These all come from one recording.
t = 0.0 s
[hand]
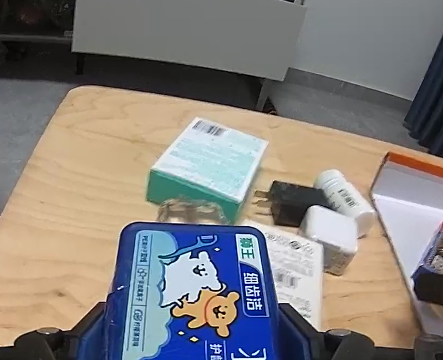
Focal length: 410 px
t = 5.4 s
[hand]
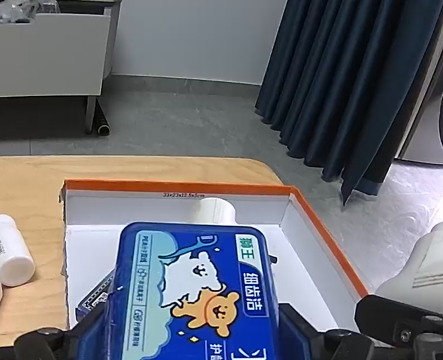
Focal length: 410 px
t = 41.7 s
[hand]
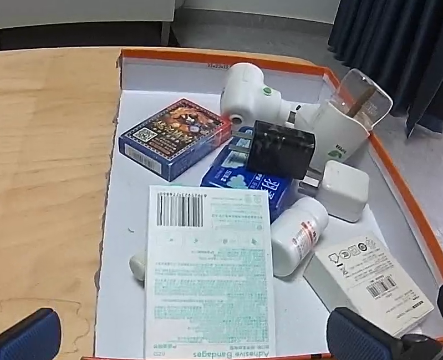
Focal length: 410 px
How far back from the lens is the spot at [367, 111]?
34 cm

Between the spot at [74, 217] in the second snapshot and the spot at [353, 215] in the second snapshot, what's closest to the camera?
the spot at [74, 217] in the second snapshot

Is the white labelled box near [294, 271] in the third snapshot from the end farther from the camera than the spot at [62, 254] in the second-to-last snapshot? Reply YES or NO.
NO

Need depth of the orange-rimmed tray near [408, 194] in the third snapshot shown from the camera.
30 cm

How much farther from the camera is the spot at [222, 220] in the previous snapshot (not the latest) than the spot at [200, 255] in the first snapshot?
19 cm

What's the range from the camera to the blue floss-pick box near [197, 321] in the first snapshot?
13 cm

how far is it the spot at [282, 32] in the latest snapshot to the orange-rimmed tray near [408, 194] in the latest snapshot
159 cm

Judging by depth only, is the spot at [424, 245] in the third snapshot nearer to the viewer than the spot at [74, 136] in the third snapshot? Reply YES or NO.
YES

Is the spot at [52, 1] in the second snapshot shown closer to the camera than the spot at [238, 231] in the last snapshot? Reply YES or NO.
NO

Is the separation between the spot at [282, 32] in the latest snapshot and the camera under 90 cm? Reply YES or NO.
NO

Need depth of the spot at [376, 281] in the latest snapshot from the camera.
25 cm

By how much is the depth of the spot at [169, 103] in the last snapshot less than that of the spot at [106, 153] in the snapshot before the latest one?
80 cm

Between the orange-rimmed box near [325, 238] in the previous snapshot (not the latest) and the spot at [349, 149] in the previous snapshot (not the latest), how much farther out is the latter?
95 cm

